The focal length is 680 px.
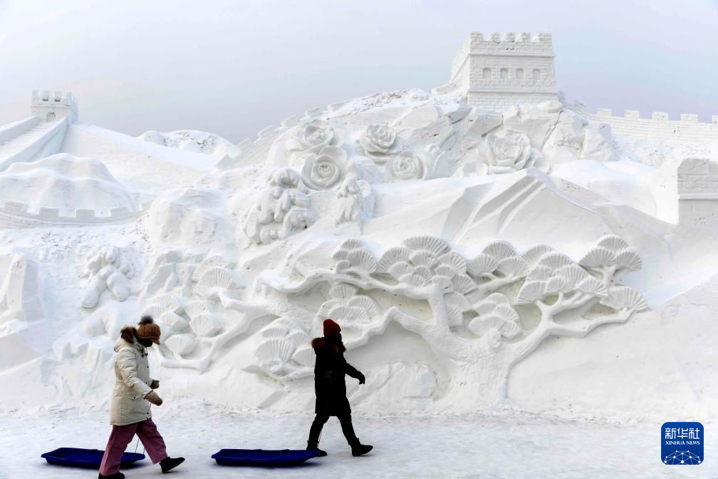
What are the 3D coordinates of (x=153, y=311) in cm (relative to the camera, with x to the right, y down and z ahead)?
(-267, 94, 889)

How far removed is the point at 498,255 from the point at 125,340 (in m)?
4.69

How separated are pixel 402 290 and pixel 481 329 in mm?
1070

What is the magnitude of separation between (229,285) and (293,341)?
1369 millimetres

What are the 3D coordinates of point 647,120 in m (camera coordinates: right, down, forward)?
(7.32, -3.01, 17.38)

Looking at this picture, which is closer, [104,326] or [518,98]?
[104,326]

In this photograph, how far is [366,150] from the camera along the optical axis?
437 inches

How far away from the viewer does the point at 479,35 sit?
1706 centimetres

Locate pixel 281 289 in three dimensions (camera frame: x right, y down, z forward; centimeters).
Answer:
(-95, 61, 839)

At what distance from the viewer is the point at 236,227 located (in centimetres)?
984

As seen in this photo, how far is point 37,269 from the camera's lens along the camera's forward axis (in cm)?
934

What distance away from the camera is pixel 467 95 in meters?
16.5

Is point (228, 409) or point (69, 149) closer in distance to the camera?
point (228, 409)

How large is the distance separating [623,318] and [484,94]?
9624 mm

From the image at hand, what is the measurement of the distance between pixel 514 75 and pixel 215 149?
8518 mm

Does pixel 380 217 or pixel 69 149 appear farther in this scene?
pixel 69 149

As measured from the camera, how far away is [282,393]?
8.02 meters

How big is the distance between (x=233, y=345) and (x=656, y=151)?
431 inches

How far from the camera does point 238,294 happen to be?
29.3 ft

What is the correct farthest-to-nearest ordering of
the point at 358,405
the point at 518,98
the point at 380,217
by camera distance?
the point at 518,98, the point at 380,217, the point at 358,405

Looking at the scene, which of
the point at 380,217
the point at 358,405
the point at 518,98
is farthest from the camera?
the point at 518,98

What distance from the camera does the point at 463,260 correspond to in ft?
27.1

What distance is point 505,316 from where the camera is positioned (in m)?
8.23
